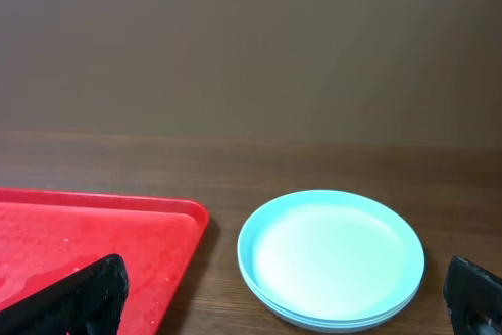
- Distance of the red tray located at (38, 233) from the gripper fingertips?
[A] 19.4 centimeters [B] 86.8 centimeters [C] 41.1 centimeters
- C
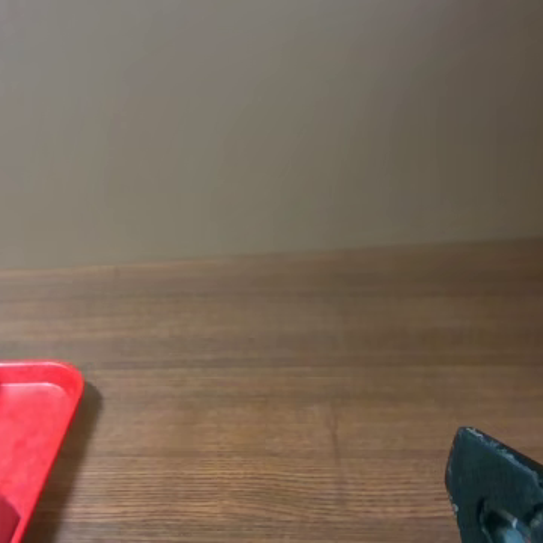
- Distance of the red tray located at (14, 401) from the gripper fingertips?
[A] 8.1 centimeters [B] 34.8 centimeters [C] 16.8 centimeters
- B
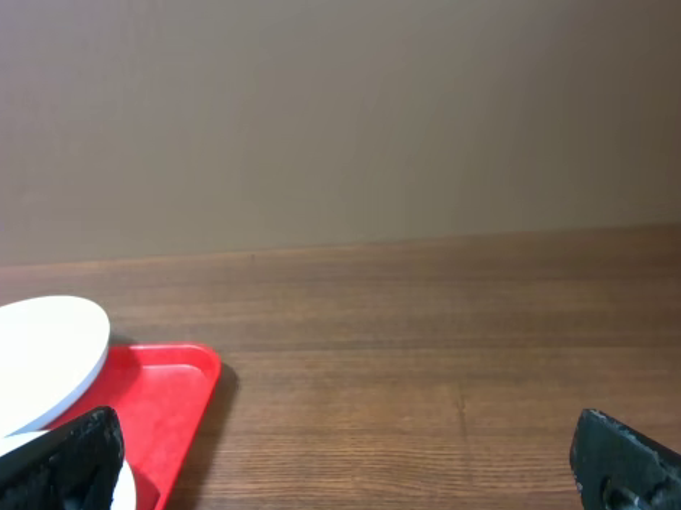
- Distance of the red tray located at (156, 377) from the gripper fingertips?
[A] 23.1 centimeters [B] 35.2 centimeters
- B
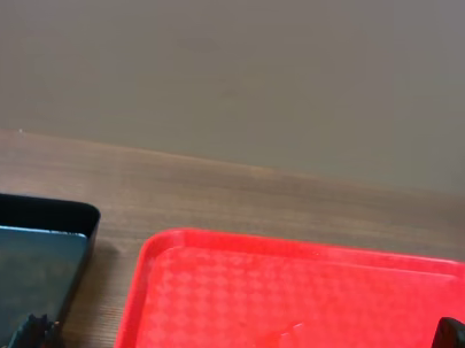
- Distance of the wet tray located at (10, 240) from the gripper fingertips?
[A] 33.7 centimeters [B] 72.1 centimeters
- A
